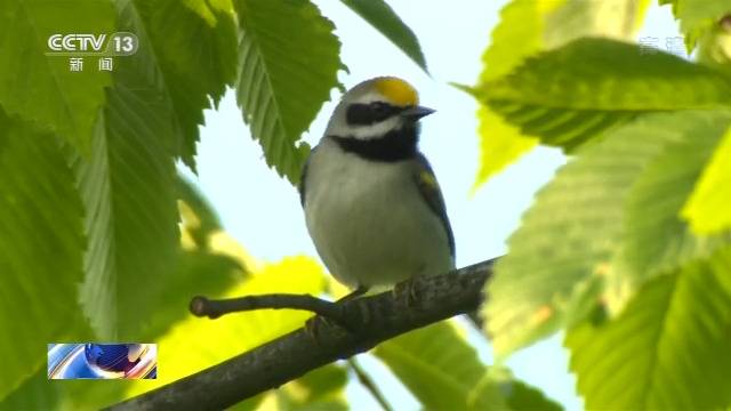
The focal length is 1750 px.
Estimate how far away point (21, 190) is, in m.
0.61
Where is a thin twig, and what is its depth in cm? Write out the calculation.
Location: (264, 304)
Edges: (190, 304), (340, 306)
Size in the image = √((340 - 190)² + (306 - 304)²) = 150 px
True size ≈ 5.2 cm
Distance from the camera = focal length · true size / size in the image = 1750 · 5.2 / 150 = 60.7 cm
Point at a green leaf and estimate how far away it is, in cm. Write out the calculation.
Location: (575, 232)
Edges: (495, 348), (664, 113)
Size in the image = √((664 - 495)² + (348 - 113)²) = 289 px
True size ≈ 7.2 cm
Distance from the camera = focal length · true size / size in the image = 1750 · 7.2 / 289 = 43.6 cm
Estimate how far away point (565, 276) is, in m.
0.43
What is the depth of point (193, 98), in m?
0.66
